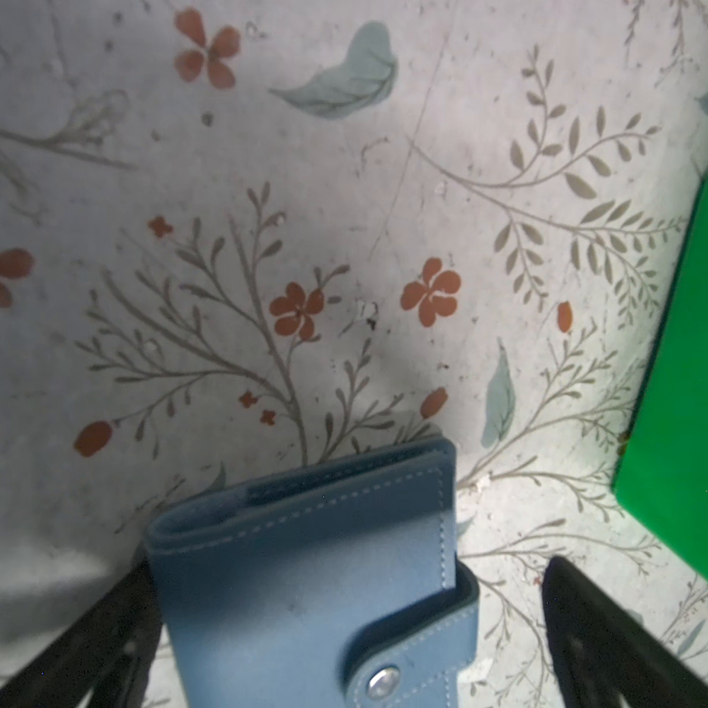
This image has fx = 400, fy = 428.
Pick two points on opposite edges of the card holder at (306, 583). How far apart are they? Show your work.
True size ≈ 8.2 cm
Edges: (164, 620), (468, 569)
Size in pixels = √((468 − 164)² + (620 − 569)²) = 308 px
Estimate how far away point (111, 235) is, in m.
0.077
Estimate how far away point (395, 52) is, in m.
0.086
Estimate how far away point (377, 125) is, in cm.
8.9
